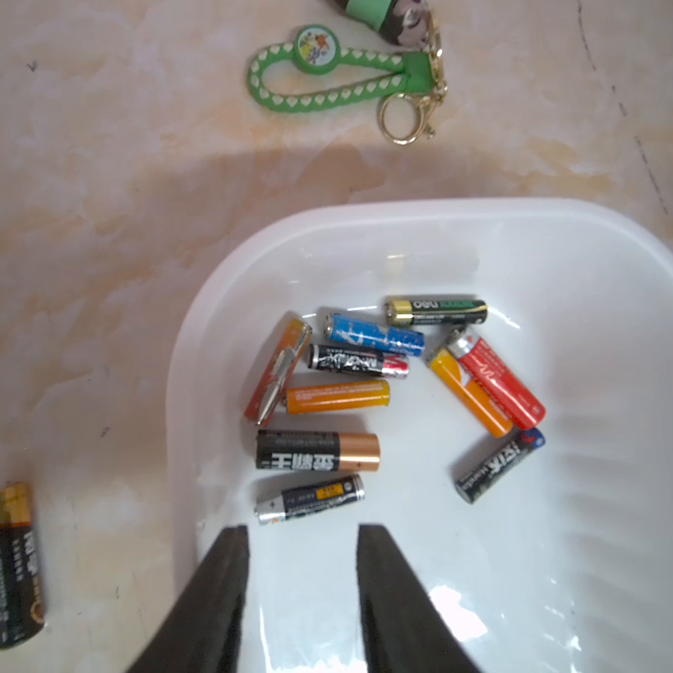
Along the camera's viewing axis, the white tray at 631,234 is 4.8 inches out.
To face the storage box at 571,274 head-on, the hand should translate 4.2 inches to the right and 1.6 inches up.
The off-center distance of the white tray at 631,234 from the gripper centerline is 4.2 inches to the right.
Along the tool axis, the storage box at 571,274 sits beyond the tool tip by 3.1 inches.
